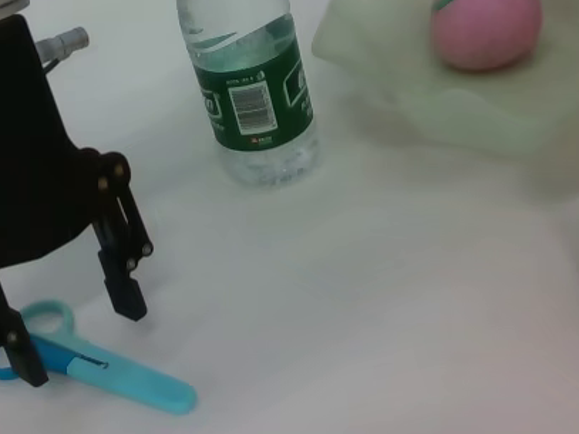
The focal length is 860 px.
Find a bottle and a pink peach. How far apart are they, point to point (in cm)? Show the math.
Bottle: at (246, 37), depth ~ 44.7 cm
Pink peach: at (485, 13), depth ~ 50.3 cm
Offset in the image plane ~ 14.4 cm
Depth offset = 50.3 - 44.7 = 5.6 cm
Total distance = sqrt(offset in the image plane**2 + depth offset**2) = sqrt(14.4**2 + 5.6**2) = 15.5 cm
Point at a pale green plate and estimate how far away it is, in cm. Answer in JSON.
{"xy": [393, 84], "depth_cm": 53.5}
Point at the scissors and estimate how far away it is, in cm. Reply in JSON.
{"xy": [124, 380], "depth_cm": 40.1}
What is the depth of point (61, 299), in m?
0.470
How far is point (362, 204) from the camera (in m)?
0.467
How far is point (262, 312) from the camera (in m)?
0.421
